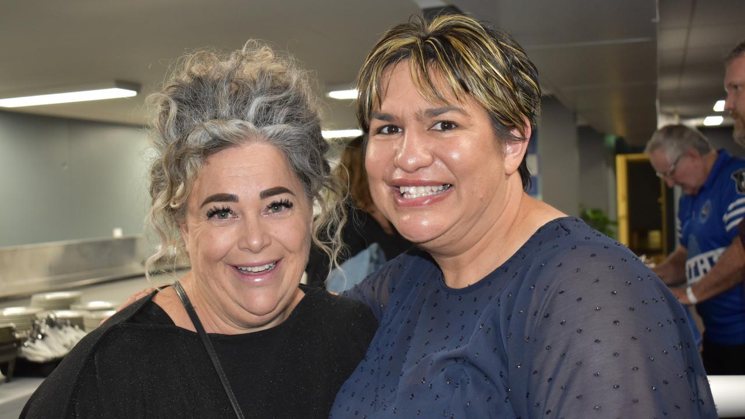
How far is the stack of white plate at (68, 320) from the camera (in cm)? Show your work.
Opposite edges: (48, 312), (83, 320)
Physical size ~ 17.9 cm
Apparent size = sqrt((83 - 48)**2 + (320 - 312)**2) = 36 px
Focal length ~ 650 px
Distance = focal length * physical size / apparent size = 650 * 17.9 / 36 = 323.2 cm
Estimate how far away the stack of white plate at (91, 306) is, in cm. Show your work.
Opposite edges: (71, 307), (115, 304)
Physical size ~ 23.7 cm
Apparent size = sqrt((115 - 71)**2 + (307 - 304)**2) = 44 px
Distance = focal length * physical size / apparent size = 650 * 23.7 / 44 = 350.1 cm
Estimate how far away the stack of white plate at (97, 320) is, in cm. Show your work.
Opposite edges: (85, 330), (114, 310)
Physical size ~ 17.4 cm
Apparent size = sqrt((114 - 85)**2 + (330 - 310)**2) = 35 px
Distance = focal length * physical size / apparent size = 650 * 17.4 / 35 = 323.1 cm
